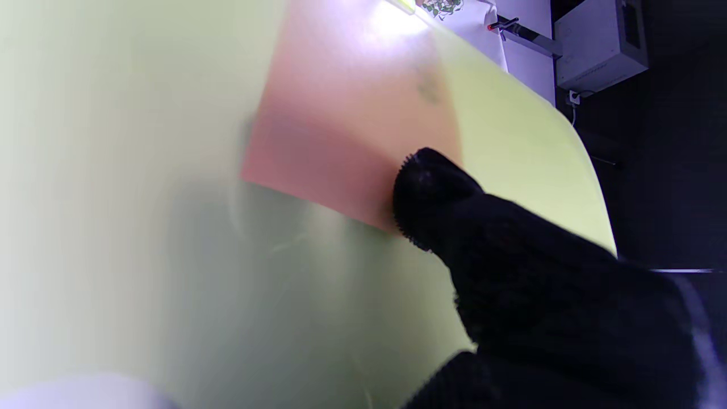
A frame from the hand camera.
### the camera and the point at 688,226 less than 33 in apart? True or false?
False

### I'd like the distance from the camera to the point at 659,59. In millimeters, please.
1934 mm.

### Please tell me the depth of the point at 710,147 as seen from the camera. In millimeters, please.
Depth: 1650 mm.

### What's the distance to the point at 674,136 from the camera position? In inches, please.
I'd say 71.3 in.

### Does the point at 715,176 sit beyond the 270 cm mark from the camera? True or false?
False

